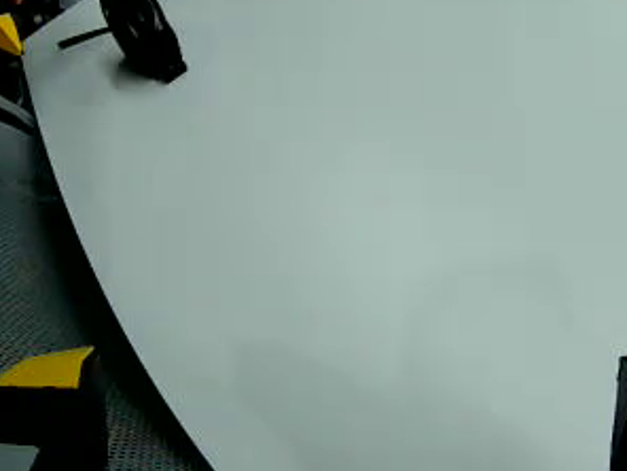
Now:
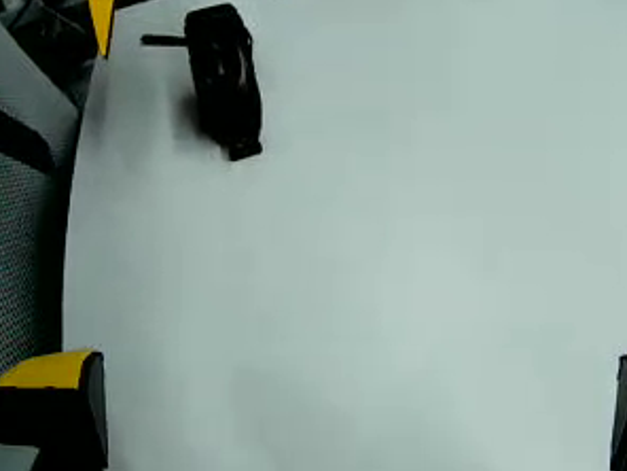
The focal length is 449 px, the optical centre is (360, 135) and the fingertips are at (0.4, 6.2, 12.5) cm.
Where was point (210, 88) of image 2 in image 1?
[135, 36]
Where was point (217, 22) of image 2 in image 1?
out of view
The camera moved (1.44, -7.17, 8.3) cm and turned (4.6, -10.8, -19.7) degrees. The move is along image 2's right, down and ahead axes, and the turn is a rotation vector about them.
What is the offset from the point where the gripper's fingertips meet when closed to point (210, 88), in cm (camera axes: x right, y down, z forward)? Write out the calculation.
In image 1: (135, 36)
Lens distortion: too large to triangulate
Estimated depth ≈ 31.6 cm
Right of the camera ≈ -11.0 cm
Down from the camera ≈ -3.5 cm
From the fingertips = (right, down, depth) − fingertips = (-11.0, -3.5, 31.6) − (0.4, 6.2, 12.5) = (-11.4, -9.7, 19.1) cm
If I closed now, would that point be between the fingertips? no
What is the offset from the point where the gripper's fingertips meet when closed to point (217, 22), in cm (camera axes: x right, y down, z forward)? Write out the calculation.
In image 1: out of view, so can't triangulate
Estimated depth ≈ 31.8 cm
Right of the camera ≈ -10.8 cm
Down from the camera ≈ -8.5 cm
From the fingertips = (right, down, depth) − fingertips = (-10.8, -8.5, 31.8) − (0.4, 6.2, 12.5) = (-11.2, -14.7, 19.3) cm
If I closed now, would that point be between the fingertips? no
